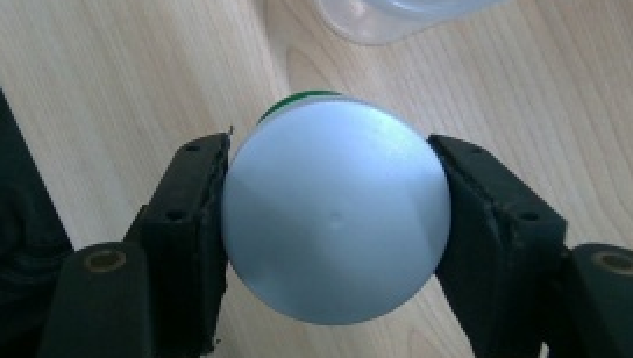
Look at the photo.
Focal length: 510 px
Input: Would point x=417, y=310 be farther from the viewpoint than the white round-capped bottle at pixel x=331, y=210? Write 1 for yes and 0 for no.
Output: 1
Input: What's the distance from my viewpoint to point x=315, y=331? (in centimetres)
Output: It's about 25 centimetres away.
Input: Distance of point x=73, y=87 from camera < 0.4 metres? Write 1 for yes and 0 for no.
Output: 1
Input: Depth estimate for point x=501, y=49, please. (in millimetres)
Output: That's 240 millimetres.
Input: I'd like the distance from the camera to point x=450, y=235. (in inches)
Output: Maybe 4 inches.
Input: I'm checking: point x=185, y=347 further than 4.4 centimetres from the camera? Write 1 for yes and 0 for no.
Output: 1
